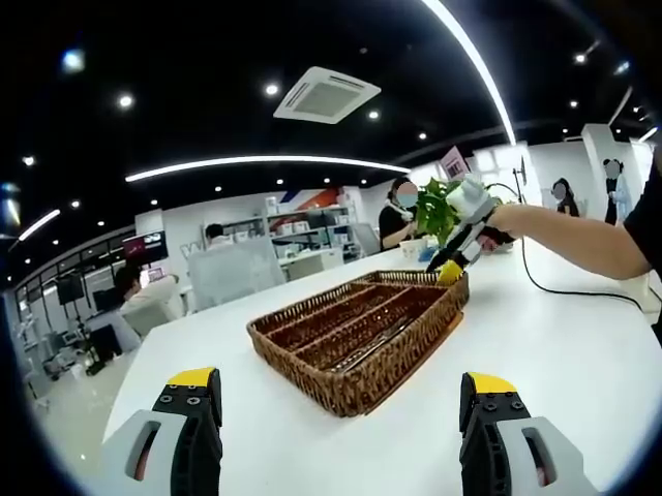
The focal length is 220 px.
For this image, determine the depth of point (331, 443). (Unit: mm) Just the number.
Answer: 137
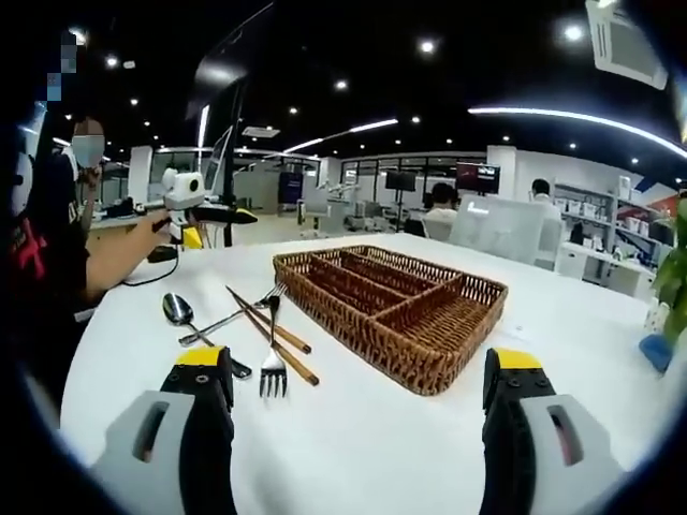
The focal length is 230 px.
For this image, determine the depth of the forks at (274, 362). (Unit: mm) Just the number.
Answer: 213
